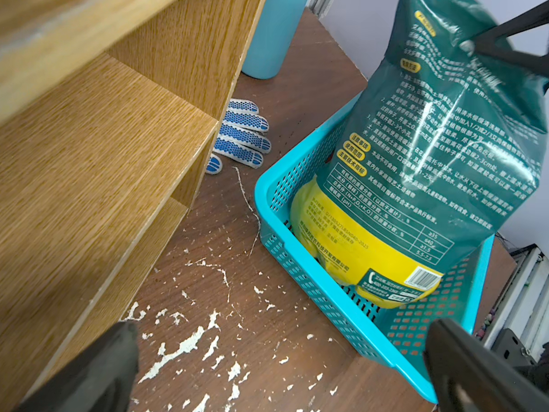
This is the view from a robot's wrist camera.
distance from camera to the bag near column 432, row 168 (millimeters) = 299
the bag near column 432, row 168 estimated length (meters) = 0.266
